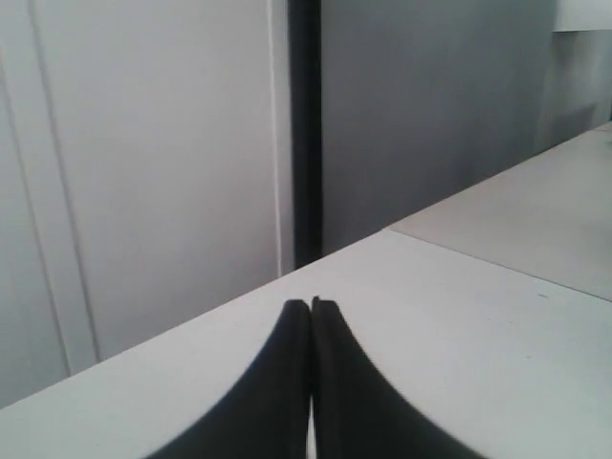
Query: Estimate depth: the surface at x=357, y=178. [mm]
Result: Approximately 1411mm.
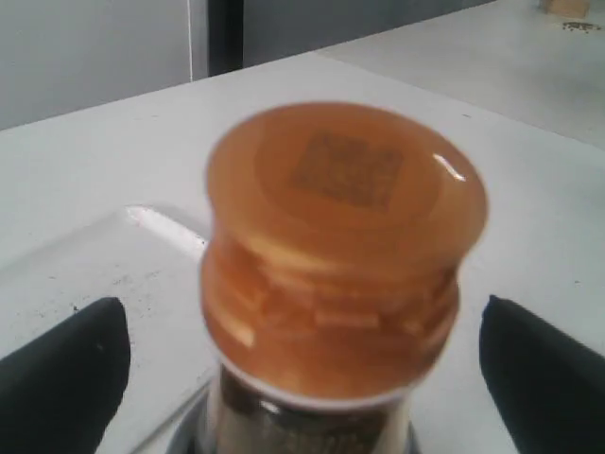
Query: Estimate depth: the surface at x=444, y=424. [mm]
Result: Approximately 289mm.
